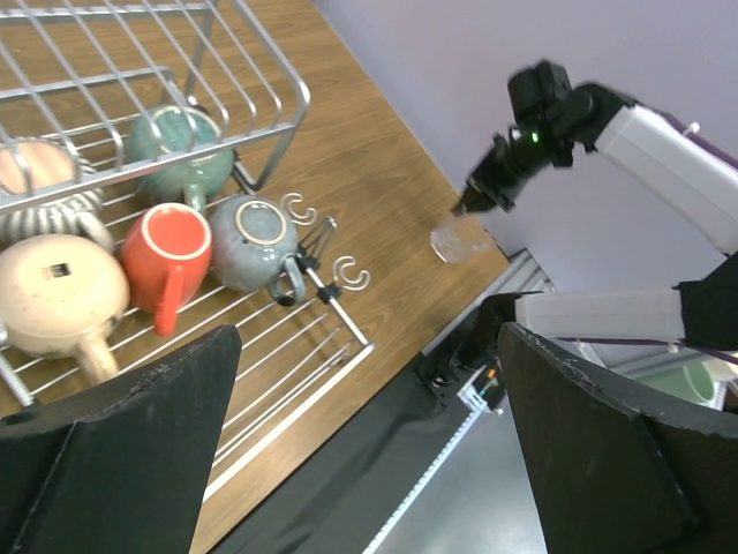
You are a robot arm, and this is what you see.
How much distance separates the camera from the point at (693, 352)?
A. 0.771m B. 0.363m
A. 0.771m
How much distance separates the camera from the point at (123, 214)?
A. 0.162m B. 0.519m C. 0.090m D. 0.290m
B. 0.519m
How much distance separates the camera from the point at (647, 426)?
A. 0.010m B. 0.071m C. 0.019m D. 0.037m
B. 0.071m
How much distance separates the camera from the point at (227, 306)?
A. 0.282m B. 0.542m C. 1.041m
B. 0.542m
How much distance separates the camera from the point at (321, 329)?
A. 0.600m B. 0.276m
A. 0.600m
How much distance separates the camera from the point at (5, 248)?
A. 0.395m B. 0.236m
A. 0.395m
